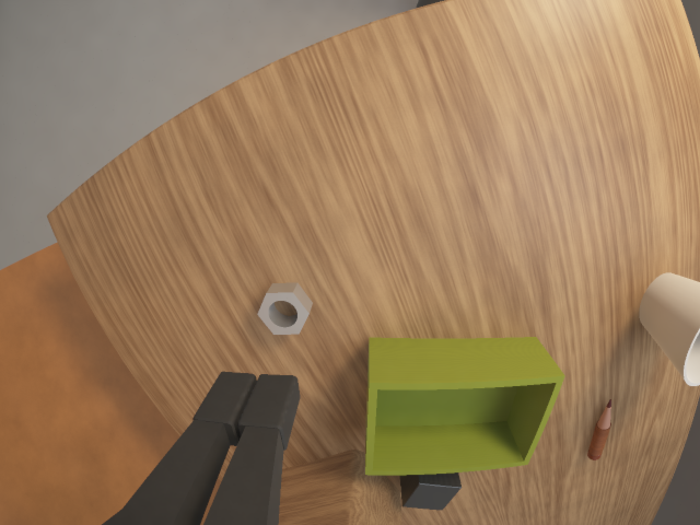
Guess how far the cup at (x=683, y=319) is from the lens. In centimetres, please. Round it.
18
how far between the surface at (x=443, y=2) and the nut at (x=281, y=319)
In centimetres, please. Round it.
24
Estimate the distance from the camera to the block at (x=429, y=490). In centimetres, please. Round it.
27
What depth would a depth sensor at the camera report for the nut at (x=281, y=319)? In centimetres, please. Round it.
25
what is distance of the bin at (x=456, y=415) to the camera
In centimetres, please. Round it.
28
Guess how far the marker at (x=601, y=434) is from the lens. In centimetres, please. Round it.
28
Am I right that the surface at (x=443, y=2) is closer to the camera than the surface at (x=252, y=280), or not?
Yes.
